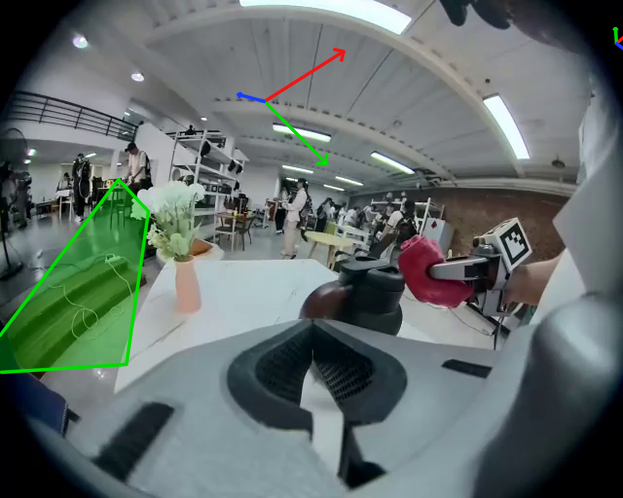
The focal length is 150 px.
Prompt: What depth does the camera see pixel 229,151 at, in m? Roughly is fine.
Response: ~3.4 m

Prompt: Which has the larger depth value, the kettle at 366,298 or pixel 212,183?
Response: Pixel 212,183

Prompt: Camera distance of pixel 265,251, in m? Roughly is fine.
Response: ~2.9 m

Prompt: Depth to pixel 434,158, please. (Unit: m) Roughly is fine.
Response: ~2.6 m

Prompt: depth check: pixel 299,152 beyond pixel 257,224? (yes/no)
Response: No

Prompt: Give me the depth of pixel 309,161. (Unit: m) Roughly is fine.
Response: ~5.0 m

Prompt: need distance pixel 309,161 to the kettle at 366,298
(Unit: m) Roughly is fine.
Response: ~5.8 m

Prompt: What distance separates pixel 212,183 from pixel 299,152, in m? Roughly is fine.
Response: ~3.2 m

